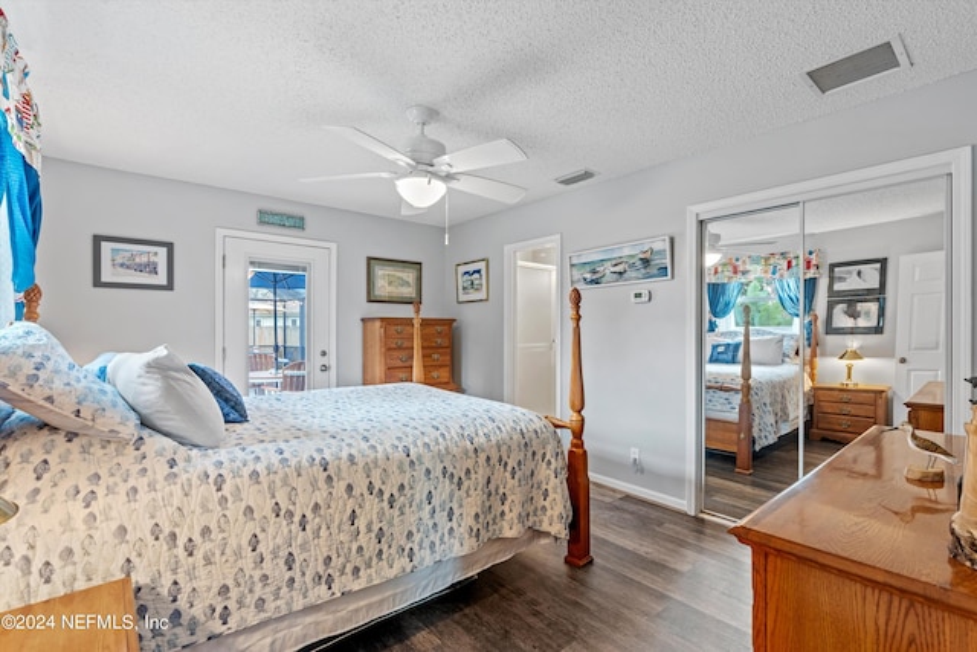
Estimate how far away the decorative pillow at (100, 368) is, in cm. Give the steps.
Edges: (110, 351), (100, 380)
Real size ≈ 13.5 cm
Size in pixels = √((110 − 100)² + (380 − 351)²) = 31 px
Focal length ≈ 450 px
Depth = focal length × real size ÷ size in pixels = 450 × 13.5 ÷ 31 = 196.0 cm
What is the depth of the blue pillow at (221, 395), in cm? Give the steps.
Edges: (203, 364), (242, 423)
Real size ≈ 31.6 cm
Size in pixels = √((242 − 203)² + (423 − 364)²) = 71 px
Depth = focal length × real size ÷ size in pixels = 450 × 31.6 ÷ 71 = 200.3 cm
